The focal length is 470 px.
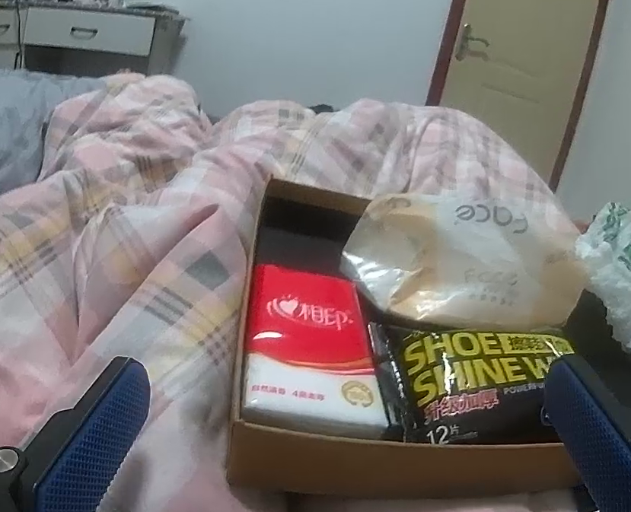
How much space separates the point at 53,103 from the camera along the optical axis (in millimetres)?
536

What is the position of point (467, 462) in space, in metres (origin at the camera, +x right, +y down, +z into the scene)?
(0.053, 0.075, 0.150)

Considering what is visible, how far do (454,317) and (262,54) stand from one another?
6.792 ft

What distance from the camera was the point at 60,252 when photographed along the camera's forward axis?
0.213 m

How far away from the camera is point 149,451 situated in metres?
0.130

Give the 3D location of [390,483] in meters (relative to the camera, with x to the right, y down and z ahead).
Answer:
(0.025, 0.081, 0.151)

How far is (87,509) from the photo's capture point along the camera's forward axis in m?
0.073

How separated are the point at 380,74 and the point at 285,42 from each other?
1.609ft

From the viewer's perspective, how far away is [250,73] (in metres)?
2.092

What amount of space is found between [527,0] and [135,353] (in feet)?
8.310

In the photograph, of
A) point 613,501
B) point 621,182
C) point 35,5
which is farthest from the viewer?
point 621,182

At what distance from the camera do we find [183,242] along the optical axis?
0.626ft

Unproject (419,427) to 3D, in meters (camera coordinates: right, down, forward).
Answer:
(0.038, 0.066, 0.166)

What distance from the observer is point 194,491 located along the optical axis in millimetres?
129

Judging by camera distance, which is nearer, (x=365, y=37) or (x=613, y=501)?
(x=613, y=501)

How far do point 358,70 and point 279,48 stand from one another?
0.397 m

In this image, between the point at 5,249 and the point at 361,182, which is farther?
the point at 361,182

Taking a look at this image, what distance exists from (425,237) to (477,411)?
0.440 feet

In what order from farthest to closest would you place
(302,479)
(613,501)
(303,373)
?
1. (303,373)
2. (302,479)
3. (613,501)

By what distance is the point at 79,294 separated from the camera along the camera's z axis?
0.688ft

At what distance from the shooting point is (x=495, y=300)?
0.880 ft

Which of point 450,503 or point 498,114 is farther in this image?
point 498,114

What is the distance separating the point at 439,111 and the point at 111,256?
0.732 metres
